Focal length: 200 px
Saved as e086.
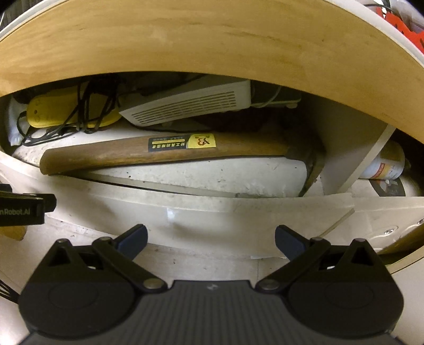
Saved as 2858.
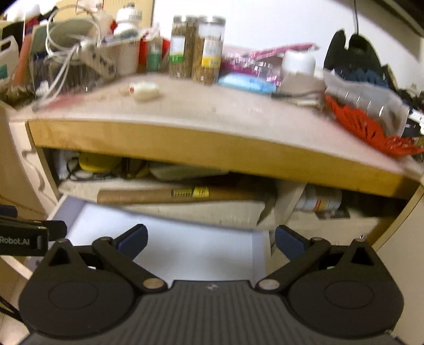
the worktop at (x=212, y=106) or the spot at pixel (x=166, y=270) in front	the worktop at (x=212, y=106)
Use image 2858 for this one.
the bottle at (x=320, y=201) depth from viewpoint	0.324 metres
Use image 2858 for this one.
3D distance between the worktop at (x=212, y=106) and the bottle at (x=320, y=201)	0.255 metres
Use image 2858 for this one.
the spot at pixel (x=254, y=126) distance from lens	0.215 metres
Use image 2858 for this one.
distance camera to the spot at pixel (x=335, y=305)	0.039 metres
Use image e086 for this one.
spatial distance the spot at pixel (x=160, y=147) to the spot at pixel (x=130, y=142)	0.032 metres
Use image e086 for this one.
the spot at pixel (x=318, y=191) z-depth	0.188 metres
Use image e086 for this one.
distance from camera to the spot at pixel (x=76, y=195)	0.179 metres
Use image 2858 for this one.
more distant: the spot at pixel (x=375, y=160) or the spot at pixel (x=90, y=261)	the spot at pixel (x=375, y=160)
